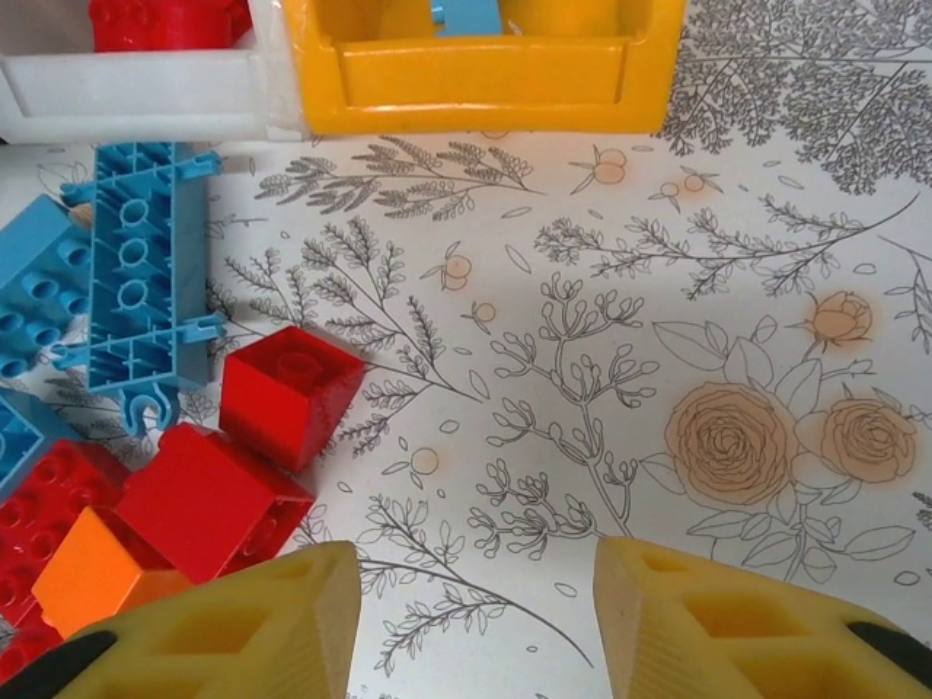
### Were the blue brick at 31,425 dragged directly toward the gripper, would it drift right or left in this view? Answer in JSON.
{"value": "right"}

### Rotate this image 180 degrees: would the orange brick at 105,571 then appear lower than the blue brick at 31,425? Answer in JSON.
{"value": "no"}

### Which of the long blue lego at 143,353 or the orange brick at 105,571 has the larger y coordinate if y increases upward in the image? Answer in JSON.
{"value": "the long blue lego"}

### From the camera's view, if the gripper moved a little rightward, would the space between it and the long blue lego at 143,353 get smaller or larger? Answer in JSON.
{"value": "larger"}

